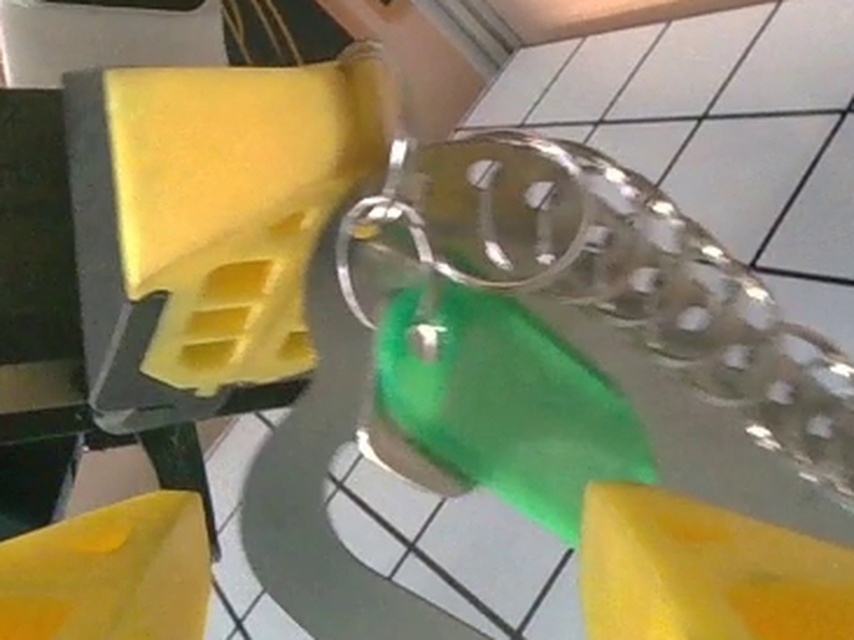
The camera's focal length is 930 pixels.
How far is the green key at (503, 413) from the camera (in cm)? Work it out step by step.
Actual size ≈ 2.1 cm
Edge pixels: (455, 471), (564, 343)
Size in the image = sqrt((564 - 455)^2 + (471 - 343)^2) = 168 px
Distance from the camera = focal length * actual size / size in the image = 930 * 2.1 / 168 = 11.6 cm
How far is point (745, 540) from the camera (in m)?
0.075
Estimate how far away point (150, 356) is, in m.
0.138
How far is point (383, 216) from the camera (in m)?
0.115
